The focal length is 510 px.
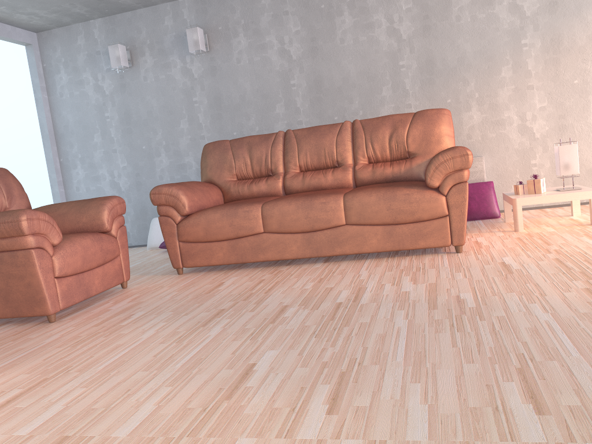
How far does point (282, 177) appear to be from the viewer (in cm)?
405

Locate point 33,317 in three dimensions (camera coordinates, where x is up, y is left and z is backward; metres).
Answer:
(-0.55, 1.51, -2.95)

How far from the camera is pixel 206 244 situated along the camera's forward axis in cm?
357

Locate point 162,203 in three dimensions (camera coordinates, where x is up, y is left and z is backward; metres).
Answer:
(0.13, 0.94, -3.60)

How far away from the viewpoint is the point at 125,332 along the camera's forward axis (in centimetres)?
240

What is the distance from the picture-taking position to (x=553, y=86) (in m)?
4.46

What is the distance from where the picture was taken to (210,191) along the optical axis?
400 centimetres

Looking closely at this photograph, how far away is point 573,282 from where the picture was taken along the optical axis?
2260 millimetres

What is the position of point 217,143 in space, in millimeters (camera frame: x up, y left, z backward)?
(659, 659, -4311)

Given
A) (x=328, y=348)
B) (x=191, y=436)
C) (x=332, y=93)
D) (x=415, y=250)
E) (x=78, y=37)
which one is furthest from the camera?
(x=78, y=37)

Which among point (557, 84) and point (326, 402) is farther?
point (557, 84)

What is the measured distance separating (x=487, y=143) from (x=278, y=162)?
1.98 metres

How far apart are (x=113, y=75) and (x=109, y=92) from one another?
7.4 inches

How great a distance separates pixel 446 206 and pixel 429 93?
1.95m

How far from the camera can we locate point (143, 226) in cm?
564

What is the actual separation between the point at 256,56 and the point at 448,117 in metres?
2.14

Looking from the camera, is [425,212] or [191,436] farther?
[425,212]

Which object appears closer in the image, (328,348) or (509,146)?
(328,348)

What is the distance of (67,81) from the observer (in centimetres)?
562

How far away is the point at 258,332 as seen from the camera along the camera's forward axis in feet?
7.00

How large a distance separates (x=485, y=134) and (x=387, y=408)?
12.6 ft

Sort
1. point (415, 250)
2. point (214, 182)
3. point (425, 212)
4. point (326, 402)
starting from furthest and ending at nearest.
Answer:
point (214, 182) → point (415, 250) → point (425, 212) → point (326, 402)

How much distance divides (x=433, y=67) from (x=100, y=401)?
4.08 meters
